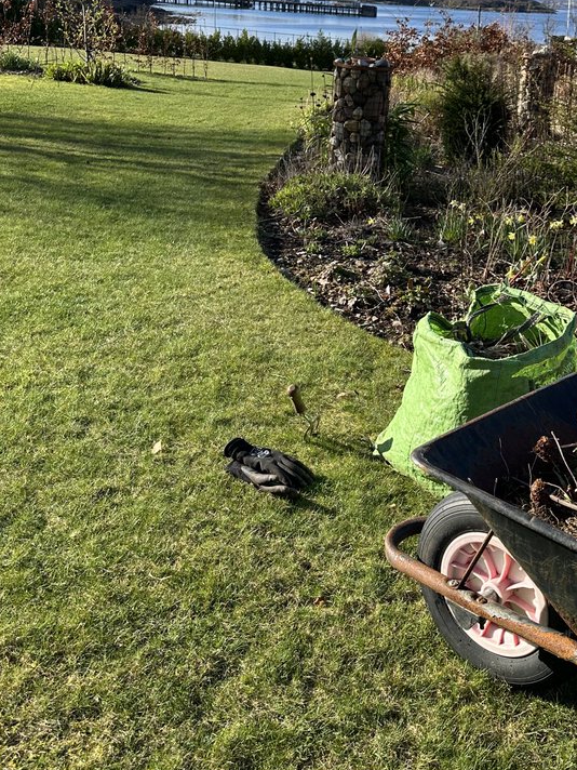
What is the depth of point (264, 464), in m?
2.934
